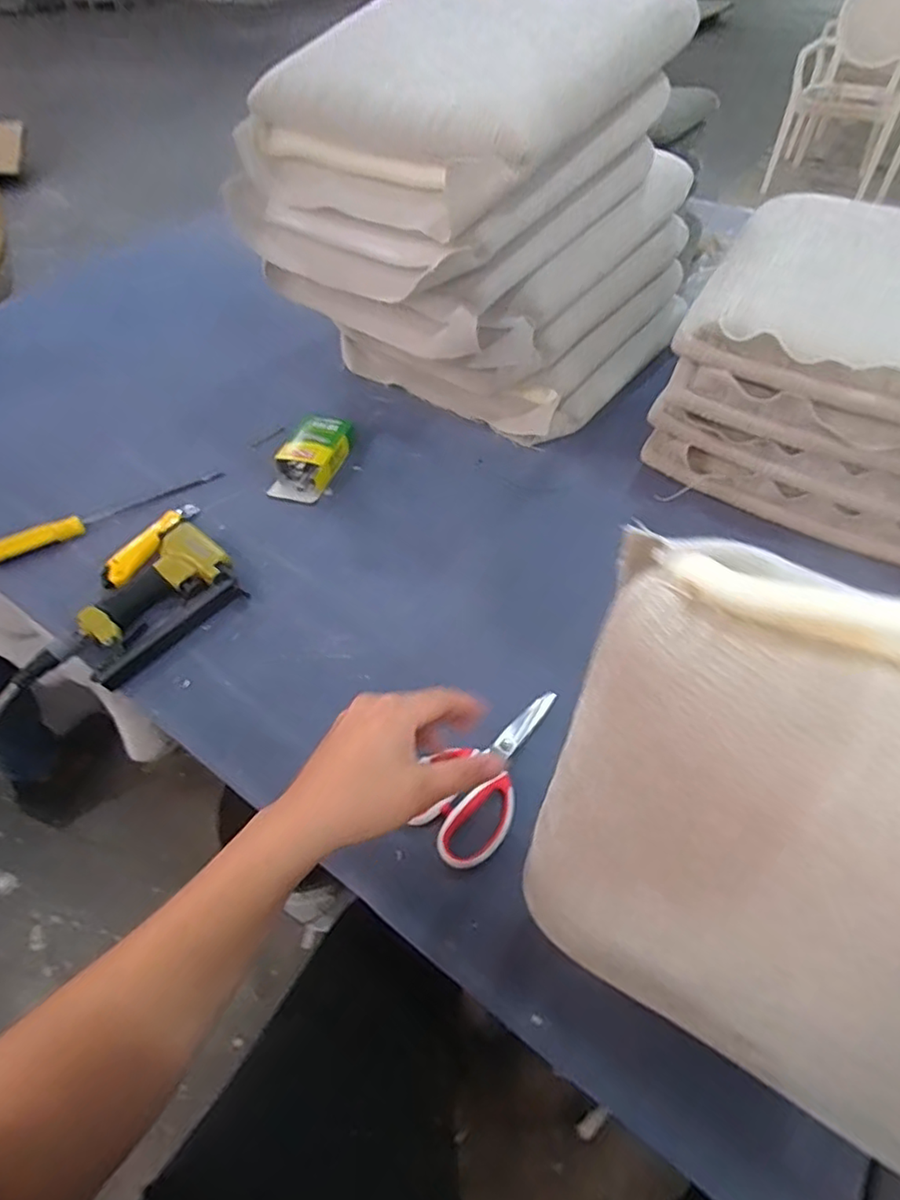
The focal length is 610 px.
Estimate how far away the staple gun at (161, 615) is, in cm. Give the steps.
Endpoints: (85, 655), (226, 551)
Physical size ~ 20.8 cm
Apparent size = sqrt((226 - 85)**2 + (655 - 551)**2) = 175 px
Depth = focal length * physical size / apparent size = 610 * 20.8 / 175 = 72.5 cm
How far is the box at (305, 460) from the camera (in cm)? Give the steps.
Endpoints: (320, 416), (303, 504)
Physical size ~ 12.9 cm
Apparent size = sqrt((320 - 303)**2 + (504 - 416)**2) = 90 px
Depth = focal length * physical size / apparent size = 610 * 12.9 / 90 = 87.4 cm
